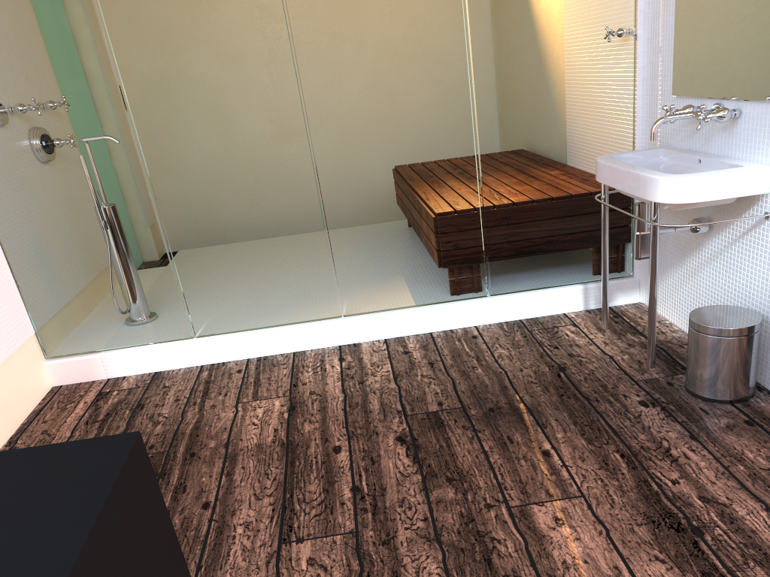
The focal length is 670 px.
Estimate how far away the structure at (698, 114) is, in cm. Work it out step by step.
Endpoints: (650, 129), (739, 109)
Real span: about 30.8 cm
Apparent span = sqrt((739 - 650)^2 + (129 - 109)^2) = 91 px
Distance = focal length * real span / apparent span = 670 * 30.8 / 91 = 226.8 cm
